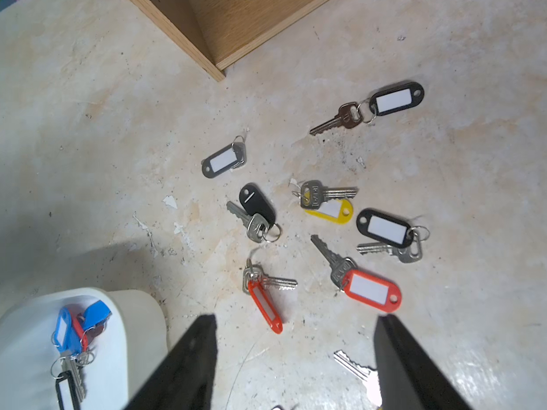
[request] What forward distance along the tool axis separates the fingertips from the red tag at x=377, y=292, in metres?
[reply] 0.115 m
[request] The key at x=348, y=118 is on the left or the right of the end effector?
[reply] Right
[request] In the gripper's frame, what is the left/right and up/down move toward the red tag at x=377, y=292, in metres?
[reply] Right: 0.075 m, down: 0.114 m
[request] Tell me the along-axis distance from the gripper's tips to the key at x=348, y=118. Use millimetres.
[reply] 215 mm
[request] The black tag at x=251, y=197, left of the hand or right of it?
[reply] Left
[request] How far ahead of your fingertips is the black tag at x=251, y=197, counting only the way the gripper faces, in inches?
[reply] 7.5 in
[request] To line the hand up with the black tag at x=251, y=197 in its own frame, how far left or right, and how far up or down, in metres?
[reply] Left: 0.037 m, down: 0.075 m
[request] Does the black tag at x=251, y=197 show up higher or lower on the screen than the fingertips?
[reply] Higher
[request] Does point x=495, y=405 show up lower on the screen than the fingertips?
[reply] Yes
